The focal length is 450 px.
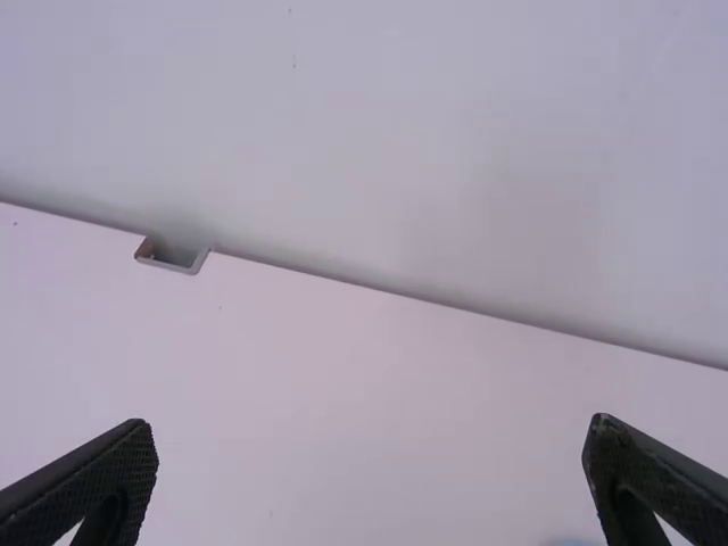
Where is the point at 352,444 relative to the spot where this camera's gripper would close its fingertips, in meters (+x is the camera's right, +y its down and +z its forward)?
(-0.011, 0.093, 0.248)

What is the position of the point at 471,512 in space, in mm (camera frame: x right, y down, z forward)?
(77, 171, 323)

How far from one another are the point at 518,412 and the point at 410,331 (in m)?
0.114

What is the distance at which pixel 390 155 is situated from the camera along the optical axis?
1.088ft

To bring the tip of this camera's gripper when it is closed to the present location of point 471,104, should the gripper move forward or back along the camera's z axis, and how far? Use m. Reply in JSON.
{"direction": "forward", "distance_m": 0.194}

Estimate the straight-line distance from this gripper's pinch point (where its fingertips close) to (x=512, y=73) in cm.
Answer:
25.1

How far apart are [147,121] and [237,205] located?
98mm

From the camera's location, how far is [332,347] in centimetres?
39.1

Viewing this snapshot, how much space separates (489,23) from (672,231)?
0.211m

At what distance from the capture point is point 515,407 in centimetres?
37.6

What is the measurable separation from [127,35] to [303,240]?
20.8cm

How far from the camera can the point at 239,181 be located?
0.385 metres

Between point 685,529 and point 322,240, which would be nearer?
point 685,529

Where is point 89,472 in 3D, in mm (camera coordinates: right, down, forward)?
(-46, 32, 74)

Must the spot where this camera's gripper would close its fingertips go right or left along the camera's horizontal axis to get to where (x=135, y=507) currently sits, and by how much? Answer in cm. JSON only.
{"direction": "left", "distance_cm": 4.6}

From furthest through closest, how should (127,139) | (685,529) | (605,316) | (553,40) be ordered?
1. (605,316)
2. (127,139)
3. (553,40)
4. (685,529)

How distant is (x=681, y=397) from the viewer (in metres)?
0.398

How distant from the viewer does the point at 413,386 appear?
14.88 inches

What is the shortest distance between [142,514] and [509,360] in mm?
358

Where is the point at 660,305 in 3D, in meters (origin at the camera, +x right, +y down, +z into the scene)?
(0.262, 0.024, 0.394)

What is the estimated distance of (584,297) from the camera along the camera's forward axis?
0.406m

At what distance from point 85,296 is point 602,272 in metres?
0.451

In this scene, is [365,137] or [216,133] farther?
[216,133]

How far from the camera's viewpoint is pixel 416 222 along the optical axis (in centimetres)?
37.9

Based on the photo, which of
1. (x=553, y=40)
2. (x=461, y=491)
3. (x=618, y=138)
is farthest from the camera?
(x=461, y=491)

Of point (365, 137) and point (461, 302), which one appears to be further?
point (461, 302)

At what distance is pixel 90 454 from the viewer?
7.5 centimetres
